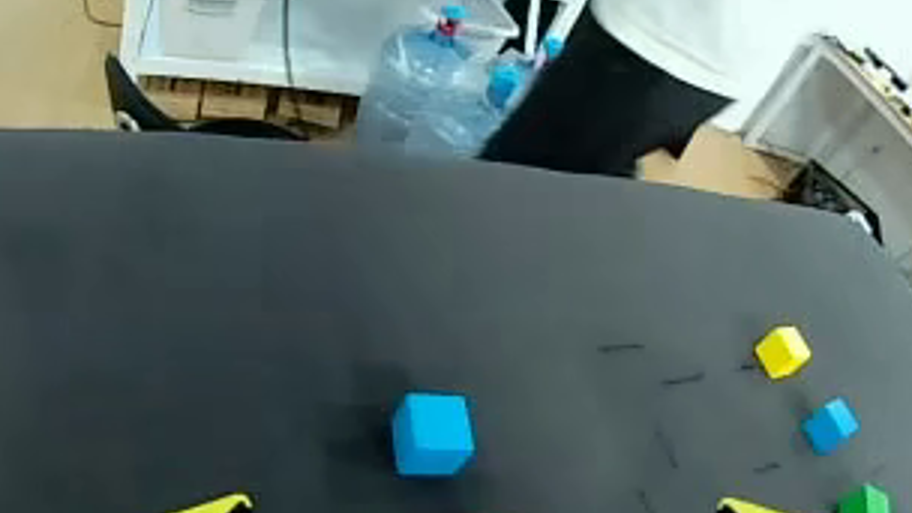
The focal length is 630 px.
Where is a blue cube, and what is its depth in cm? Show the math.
Pixel: (430, 421)
Opposite edges: (433, 394), (433, 475)
Size in the image = 475 - 394 = 81 px
Real size ~ 3.9 cm
Depth = focal length * real size / size in the image = 630 * 3.9 / 81 = 30.3 cm
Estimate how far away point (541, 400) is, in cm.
36.7
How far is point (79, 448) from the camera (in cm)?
23.4
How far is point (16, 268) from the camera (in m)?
0.273
